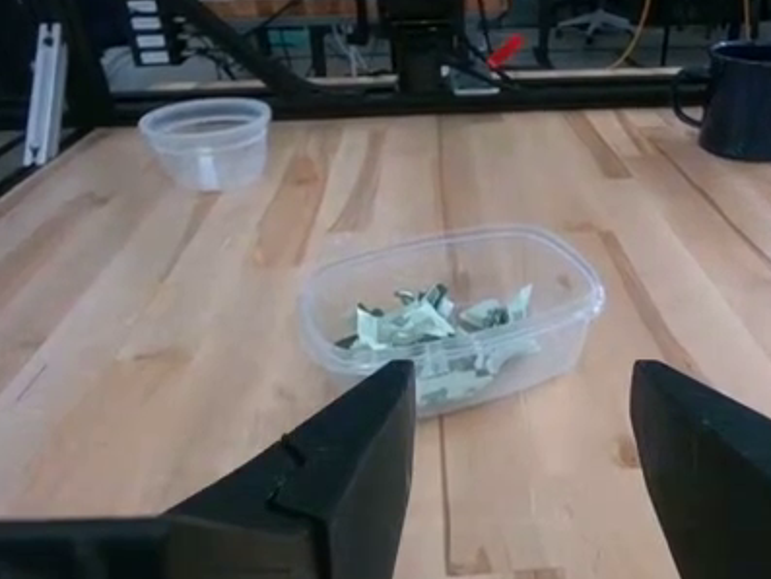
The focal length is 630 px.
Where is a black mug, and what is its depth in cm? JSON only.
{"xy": [760, 82], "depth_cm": 54.6}
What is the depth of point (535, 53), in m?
3.50
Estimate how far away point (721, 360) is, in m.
0.33
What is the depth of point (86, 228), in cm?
47.0
